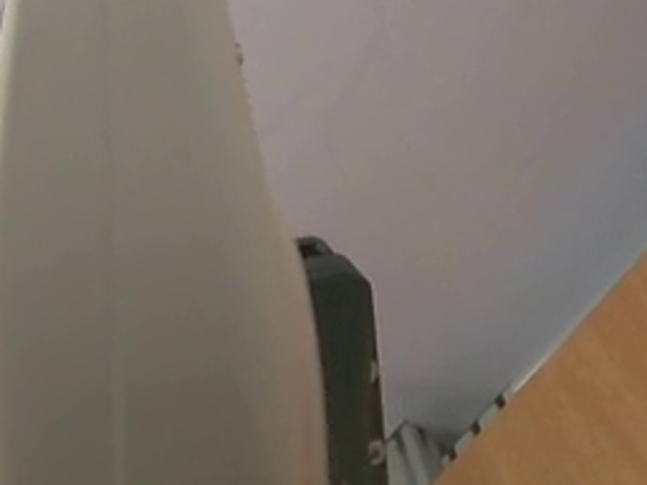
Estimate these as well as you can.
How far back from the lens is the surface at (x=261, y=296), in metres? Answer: 0.060 m
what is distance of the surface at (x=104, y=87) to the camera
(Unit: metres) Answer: 0.069 m
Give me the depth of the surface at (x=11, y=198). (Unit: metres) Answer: 0.061 m
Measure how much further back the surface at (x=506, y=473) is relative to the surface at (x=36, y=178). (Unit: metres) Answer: 0.665 m
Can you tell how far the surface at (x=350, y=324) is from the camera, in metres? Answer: 0.220 m
